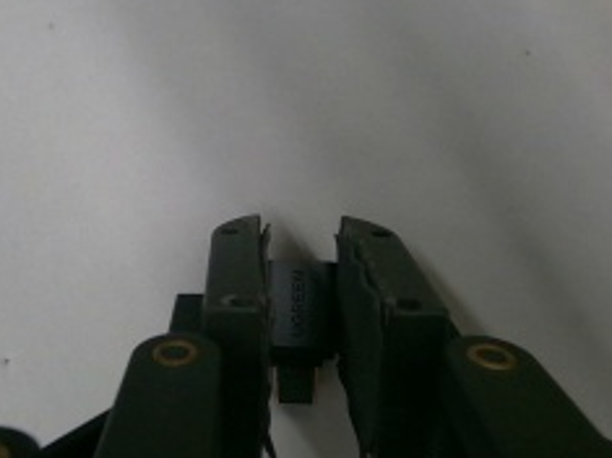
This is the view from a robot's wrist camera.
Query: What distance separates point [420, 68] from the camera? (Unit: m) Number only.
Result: 0.126
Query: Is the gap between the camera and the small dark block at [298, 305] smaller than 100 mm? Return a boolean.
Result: true
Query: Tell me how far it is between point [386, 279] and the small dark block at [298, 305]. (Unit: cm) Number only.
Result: 1.5
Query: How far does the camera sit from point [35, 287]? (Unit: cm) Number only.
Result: 11.1
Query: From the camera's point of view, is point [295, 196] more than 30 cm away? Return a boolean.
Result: false
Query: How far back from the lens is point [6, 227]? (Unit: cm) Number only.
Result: 11.2
